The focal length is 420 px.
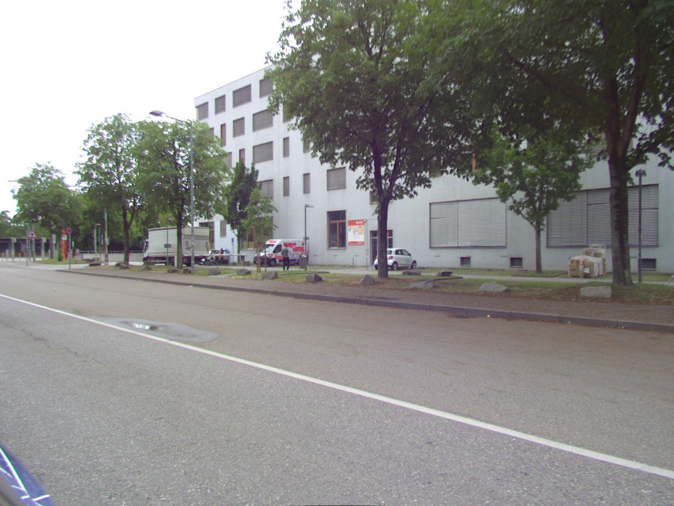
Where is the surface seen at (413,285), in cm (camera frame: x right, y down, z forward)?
(255, 106, 1402)

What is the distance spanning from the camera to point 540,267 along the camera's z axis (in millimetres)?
24009

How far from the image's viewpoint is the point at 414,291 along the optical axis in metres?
13.6

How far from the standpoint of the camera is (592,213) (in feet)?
83.4

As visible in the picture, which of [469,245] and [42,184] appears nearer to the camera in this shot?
[469,245]

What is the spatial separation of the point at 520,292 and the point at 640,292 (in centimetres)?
285

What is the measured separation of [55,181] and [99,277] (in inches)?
1219

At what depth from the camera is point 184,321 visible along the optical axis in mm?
9253

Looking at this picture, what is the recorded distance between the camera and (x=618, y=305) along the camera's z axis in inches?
373

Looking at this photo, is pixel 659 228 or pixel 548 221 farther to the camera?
pixel 548 221

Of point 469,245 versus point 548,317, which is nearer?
point 548,317

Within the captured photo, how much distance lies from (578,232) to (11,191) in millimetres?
54613

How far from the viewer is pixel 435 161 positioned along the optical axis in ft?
49.1

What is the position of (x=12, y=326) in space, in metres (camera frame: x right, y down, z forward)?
(-6.79, 1.50, 8.87)

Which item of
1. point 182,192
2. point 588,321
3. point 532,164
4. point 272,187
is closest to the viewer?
point 588,321

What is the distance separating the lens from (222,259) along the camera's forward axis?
4023cm

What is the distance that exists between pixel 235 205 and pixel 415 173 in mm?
28582

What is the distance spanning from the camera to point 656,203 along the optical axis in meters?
23.3

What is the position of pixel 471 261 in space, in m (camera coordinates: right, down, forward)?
(9.73, 0.62, 30.24)

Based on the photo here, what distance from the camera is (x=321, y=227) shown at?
3970 centimetres

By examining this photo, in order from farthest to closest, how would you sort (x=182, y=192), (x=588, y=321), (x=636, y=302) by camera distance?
(x=182, y=192) → (x=636, y=302) → (x=588, y=321)

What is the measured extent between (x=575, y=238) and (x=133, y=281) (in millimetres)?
25711

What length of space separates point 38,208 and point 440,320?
44220 millimetres
